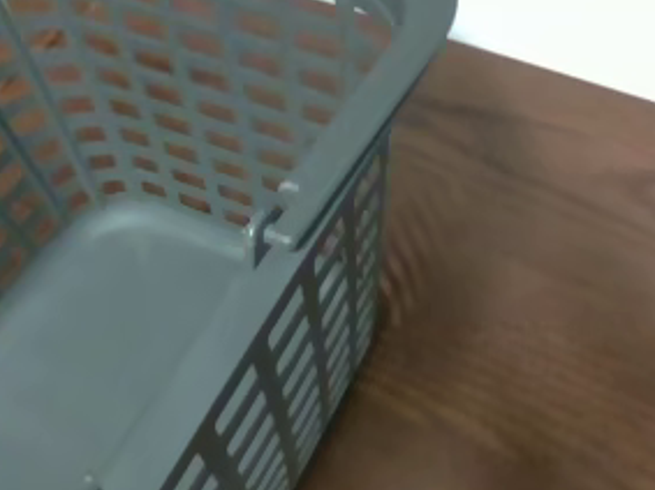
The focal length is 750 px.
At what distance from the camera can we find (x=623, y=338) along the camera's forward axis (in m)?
0.497

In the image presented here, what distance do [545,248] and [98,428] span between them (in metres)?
0.326

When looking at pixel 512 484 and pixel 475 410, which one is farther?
pixel 475 410

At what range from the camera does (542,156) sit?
0.604 meters

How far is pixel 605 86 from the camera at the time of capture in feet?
2.116

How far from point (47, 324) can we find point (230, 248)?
12.6 centimetres

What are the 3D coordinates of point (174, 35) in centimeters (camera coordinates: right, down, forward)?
(-7.6, -10.7, 41.7)

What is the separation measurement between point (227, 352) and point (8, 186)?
0.329m

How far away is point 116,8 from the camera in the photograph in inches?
16.53

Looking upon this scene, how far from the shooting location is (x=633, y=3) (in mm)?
577

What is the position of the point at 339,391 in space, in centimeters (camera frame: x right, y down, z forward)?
(0.8, 8.6, 44.2)

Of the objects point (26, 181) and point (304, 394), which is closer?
point (304, 394)

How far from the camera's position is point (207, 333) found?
22.4 cm

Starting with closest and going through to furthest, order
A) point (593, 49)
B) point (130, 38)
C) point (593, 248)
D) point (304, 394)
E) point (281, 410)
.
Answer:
point (281, 410)
point (304, 394)
point (130, 38)
point (593, 248)
point (593, 49)

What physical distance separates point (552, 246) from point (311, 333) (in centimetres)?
28.3

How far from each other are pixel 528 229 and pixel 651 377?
14.7 cm

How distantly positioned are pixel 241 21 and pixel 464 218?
0.242 m

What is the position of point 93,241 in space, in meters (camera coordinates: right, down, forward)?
(-0.159, -0.001, 0.565)

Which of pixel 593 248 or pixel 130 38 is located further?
pixel 593 248

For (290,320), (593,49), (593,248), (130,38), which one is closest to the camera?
(290,320)

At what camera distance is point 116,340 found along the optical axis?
1.700 feet

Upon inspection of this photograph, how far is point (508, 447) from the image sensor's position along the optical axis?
0.463 metres

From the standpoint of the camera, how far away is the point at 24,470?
18.62 inches
